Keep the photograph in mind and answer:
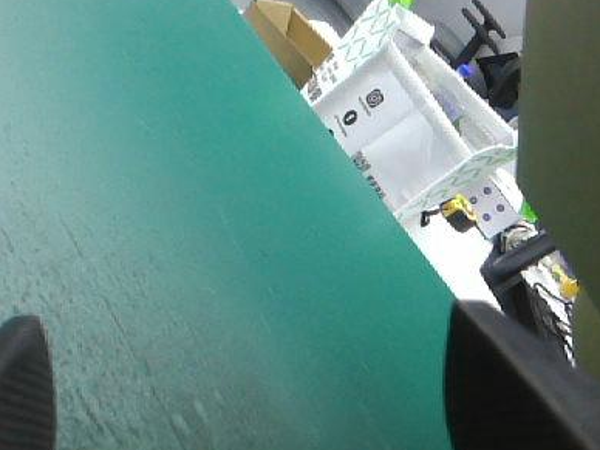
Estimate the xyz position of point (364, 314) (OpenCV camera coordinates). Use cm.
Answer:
(5.7, 8.0, 70.0)

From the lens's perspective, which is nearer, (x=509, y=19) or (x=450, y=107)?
(x=450, y=107)

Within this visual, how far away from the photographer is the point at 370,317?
0.703m

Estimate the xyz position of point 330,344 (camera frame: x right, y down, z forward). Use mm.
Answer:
(23, 94, 622)

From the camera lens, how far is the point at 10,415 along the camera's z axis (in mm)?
99

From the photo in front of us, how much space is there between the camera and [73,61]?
1.912 feet

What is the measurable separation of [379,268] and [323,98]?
0.412m

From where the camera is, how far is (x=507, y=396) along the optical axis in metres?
0.100

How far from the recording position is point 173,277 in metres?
0.519

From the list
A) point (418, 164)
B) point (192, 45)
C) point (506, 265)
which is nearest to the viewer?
point (192, 45)

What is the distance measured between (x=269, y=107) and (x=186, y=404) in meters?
0.443

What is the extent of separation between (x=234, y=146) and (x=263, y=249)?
12.4 centimetres

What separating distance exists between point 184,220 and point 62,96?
12.8 centimetres

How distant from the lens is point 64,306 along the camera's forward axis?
1.400 feet

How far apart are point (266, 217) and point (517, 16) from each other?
3.932 metres

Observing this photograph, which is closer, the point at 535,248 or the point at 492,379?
the point at 492,379

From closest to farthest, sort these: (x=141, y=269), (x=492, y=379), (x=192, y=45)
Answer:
(x=492, y=379) → (x=141, y=269) → (x=192, y=45)

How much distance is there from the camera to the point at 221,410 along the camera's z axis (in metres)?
0.478

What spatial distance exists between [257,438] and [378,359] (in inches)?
7.87

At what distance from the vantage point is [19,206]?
1.462 ft

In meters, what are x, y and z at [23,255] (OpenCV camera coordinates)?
(-0.156, 0.018, 0.425)

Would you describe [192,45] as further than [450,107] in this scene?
No

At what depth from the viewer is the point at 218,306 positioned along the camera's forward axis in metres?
0.539
